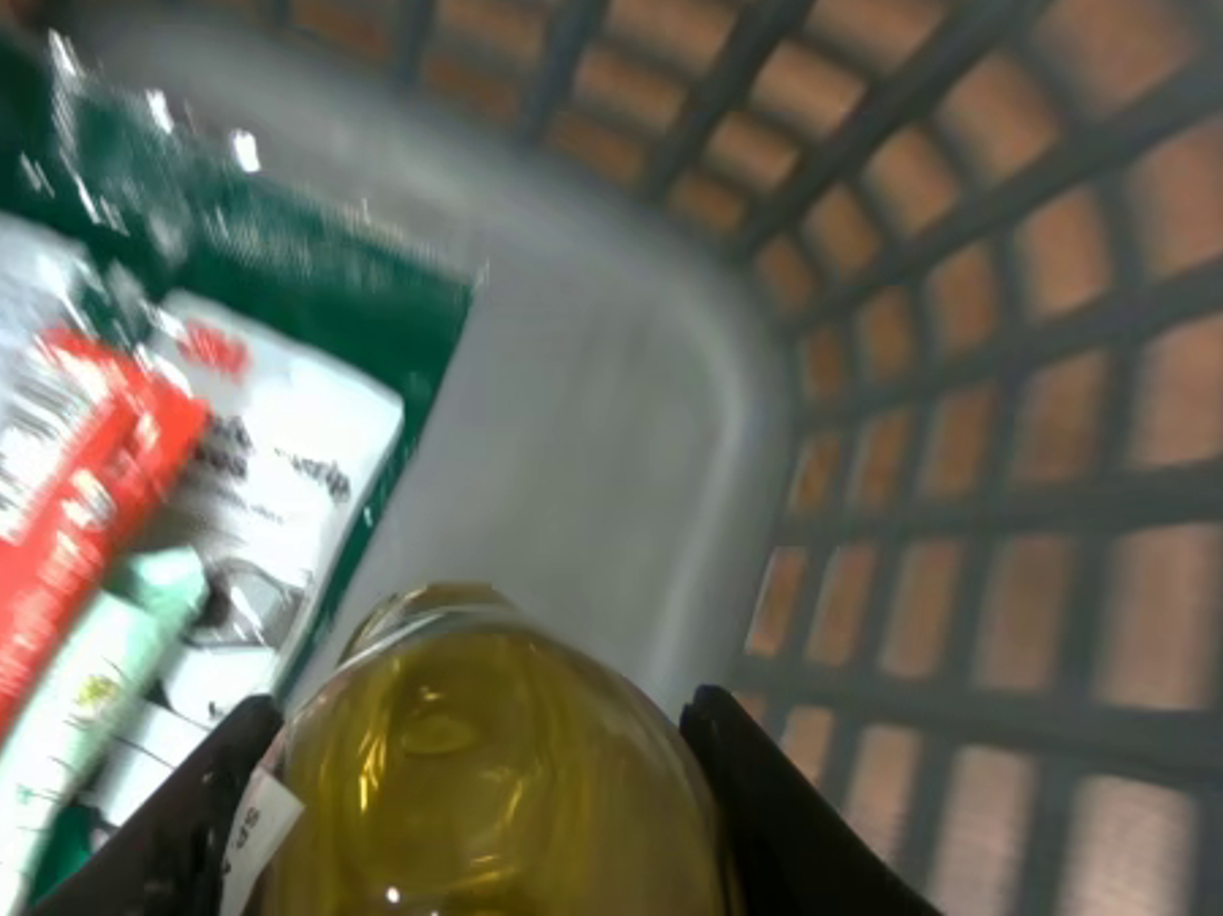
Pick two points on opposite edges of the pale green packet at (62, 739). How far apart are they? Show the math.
Actual size ~ 1.6 cm
Edges: (22, 715), (97, 760)
Size in pixels = sqrt((97 - 22)**2 + (760 - 715)**2) = 87 px
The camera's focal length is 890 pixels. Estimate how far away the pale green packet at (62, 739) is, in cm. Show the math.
Distance = focal length * actual size / size in pixels = 890 * 1.6 / 87 = 16.4 cm
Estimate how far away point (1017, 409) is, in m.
0.162
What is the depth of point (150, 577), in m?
0.178
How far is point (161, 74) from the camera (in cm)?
22.3
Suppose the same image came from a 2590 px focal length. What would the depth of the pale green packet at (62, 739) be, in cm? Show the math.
Distance = focal length * actual size / size in pixels = 2590 * 1.6 / 87 = 47.6 cm
